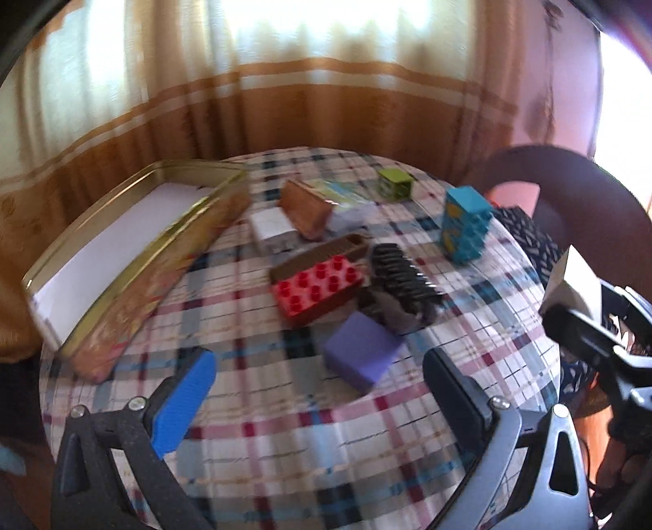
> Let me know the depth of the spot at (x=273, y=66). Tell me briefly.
Depth: 405 mm.
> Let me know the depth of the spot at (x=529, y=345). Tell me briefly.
Depth: 140 mm.
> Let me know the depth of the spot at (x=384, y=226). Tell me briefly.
Depth: 259 mm.
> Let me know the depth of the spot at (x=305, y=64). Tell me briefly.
Depth: 386 mm.
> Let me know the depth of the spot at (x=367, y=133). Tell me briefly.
Depth: 503 mm.
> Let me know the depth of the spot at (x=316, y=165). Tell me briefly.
Depth: 369 mm.
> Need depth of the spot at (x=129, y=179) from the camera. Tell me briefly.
Close to 272 mm.
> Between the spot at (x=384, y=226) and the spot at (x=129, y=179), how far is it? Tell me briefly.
Close to 367 mm.
